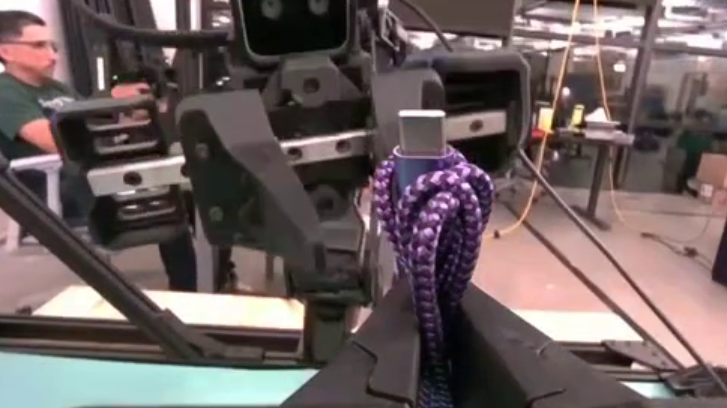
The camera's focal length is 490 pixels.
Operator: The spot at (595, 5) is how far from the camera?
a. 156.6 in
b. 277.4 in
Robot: a.
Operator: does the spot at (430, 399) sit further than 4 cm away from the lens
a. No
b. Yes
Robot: b.
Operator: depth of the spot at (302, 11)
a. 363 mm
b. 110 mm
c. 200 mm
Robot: c.
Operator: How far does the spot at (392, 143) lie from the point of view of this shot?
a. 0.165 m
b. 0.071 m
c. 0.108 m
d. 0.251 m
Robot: a.
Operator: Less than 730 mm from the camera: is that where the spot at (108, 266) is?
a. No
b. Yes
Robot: b.
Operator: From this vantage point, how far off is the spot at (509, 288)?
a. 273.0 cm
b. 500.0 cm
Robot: a.
